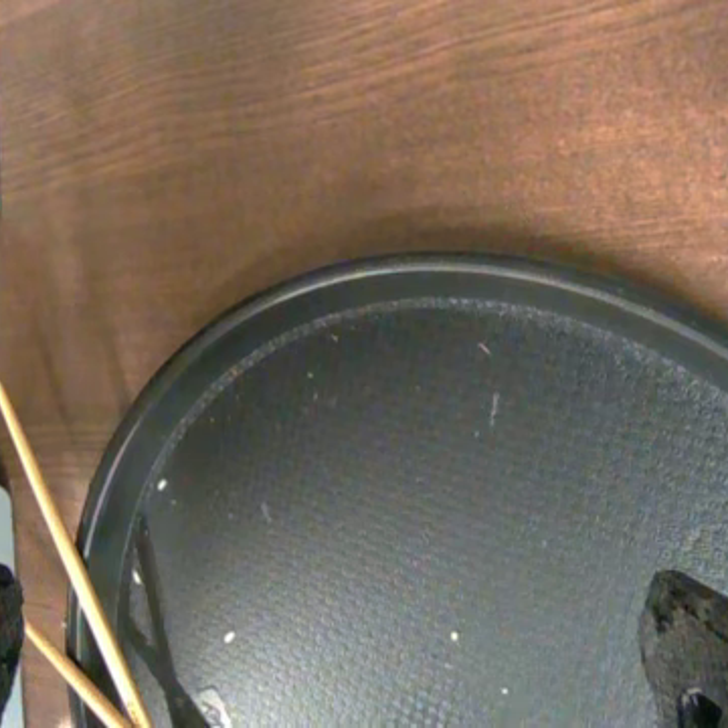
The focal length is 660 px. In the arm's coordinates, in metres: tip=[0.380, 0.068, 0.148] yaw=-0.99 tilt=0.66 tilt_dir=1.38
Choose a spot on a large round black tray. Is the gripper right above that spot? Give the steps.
Large round black tray: pixel (496, 466)
Where the gripper would land: (541, 470)
Offset right in the image ≈ -0.015 m
Offset up in the image ≈ 0.000 m
Image right, in the arm's axes = (cos(yaw), sin(yaw)) = (cos(-0.99), sin(-0.99)) = (0.549, -0.836)
Image up, in the arm's axes = (-sin(yaw), cos(yaw)) = (0.836, 0.549)
Move = offset right × image right + offset up × image up = -0.015 × (0.549, -0.836) + 0.000 × (0.836, 0.549) = (-0.008, 0.013) m
New position = tip + move = (0.380, 0.068) + (-0.008, 0.013) = (0.372, 0.081) m
Length of the move = √((-0.008)² + 0.013²) = 0.015 m
Lined up (within 0.02 m)? 0.015 < 0.02, so yes
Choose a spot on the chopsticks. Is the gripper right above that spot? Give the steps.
Chopsticks: pixel (43, 506)
Where the gripper would land: (541, 470)
Offset right in the image ≈ -0.249 m
Offset up in the image ≈ -0.038 m
Image right, in the arm's axes = (cos(yaw), sin(yaw)) = (cos(-0.99), sin(-0.99)) = (0.549, -0.836)
Image up, in the arm's axes = (-sin(yaw), cos(yaw)) = (0.836, 0.549)
Move = offset right × image right + offset up × image up = -0.249 × (0.549, -0.836) + (-0.038) × (0.836, 0.549) = (-0.168, 0.187) m
New position = tip + move = (0.380, 0.068) + (-0.168, 0.187) = (0.212, 0.255) m
Length of the move = √((-0.168)² + 0.187²) = 0.251 m
Lined up (within 0.02 m)? 0.251 ≥ 0.02, so no
